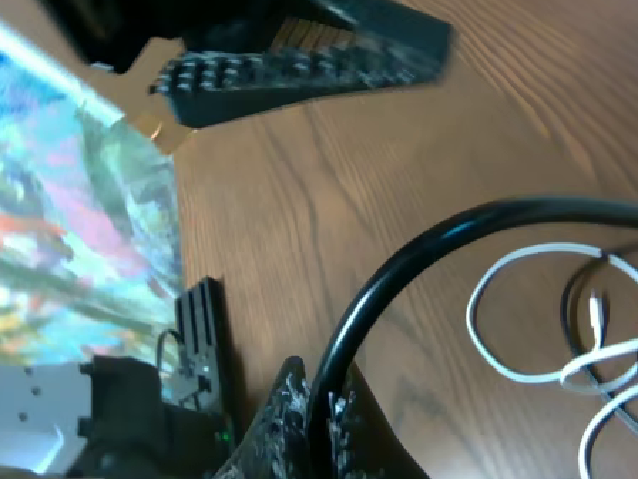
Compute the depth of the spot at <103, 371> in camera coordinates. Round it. 35cm
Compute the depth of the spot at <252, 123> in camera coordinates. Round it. 71cm
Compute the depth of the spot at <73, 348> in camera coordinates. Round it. 117cm
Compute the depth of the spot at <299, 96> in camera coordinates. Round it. 13cm
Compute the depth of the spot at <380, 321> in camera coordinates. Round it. 42cm
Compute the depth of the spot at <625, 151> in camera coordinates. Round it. 37cm
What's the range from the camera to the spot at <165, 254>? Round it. 103cm
